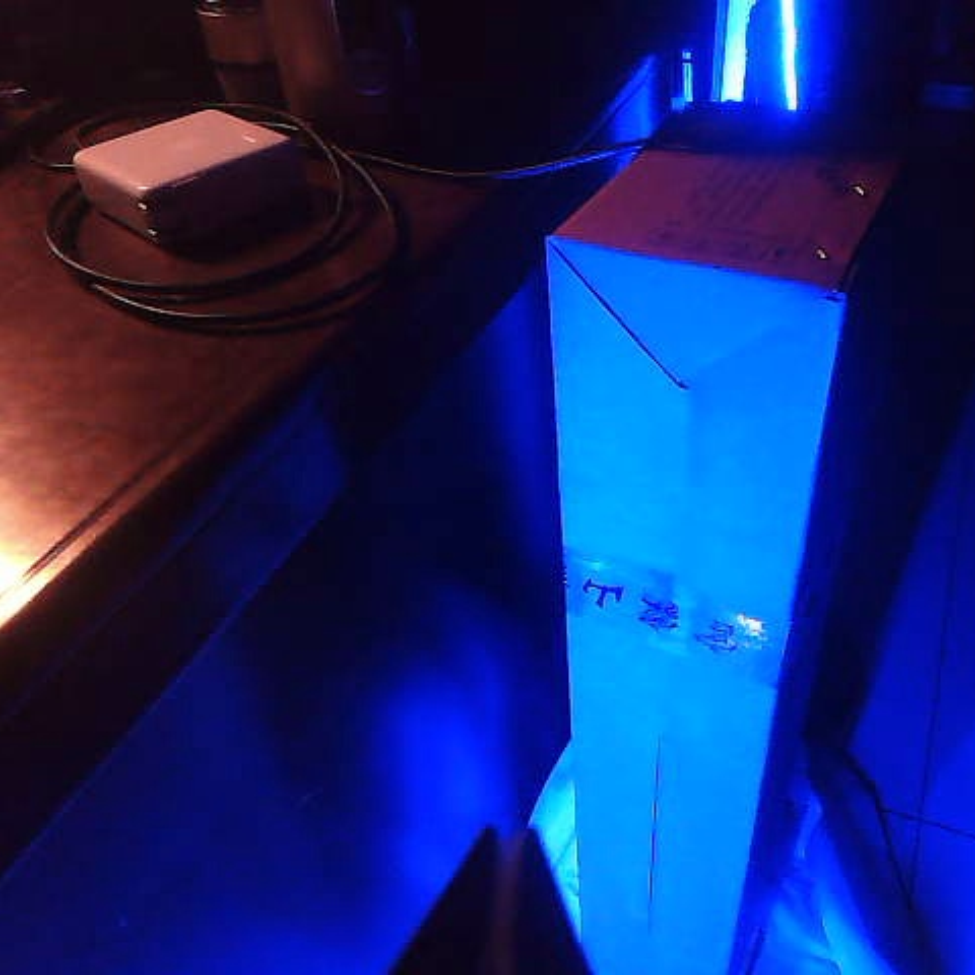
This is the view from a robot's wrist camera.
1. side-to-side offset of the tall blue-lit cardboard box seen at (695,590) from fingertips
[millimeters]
Should be 50 mm to the right.
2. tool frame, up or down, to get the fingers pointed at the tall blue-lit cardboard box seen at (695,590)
It's down in the gripper's frame.
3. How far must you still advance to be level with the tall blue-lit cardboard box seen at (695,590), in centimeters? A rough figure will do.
That'd be 28 cm.
